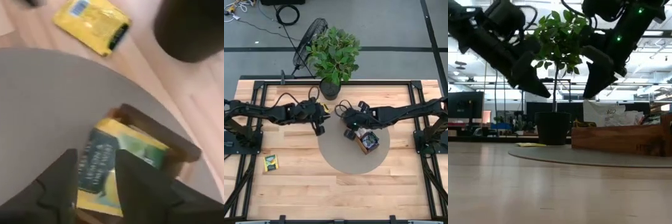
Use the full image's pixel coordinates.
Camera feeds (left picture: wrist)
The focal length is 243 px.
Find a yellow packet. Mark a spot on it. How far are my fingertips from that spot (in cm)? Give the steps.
Where the fingertips would meet: pixel (100, 159), depth ≈ 10.9 cm
Yellow packet: pixel (91, 17), depth ≈ 27.1 cm
Ahead = object depth − fingertip depth = 27.1 − 10.9 = 16.2 cm
Right of the fingertips ≈ 0.6 cm
Down from the fingertips ≈ -13.1 cm
Distance = √(ahead² + right² + down²) = √(16.2² + 0.6² + (-13.1)²) = 20.8 cm
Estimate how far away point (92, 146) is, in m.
0.168
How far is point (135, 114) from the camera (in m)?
0.180
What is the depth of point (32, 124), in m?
0.229
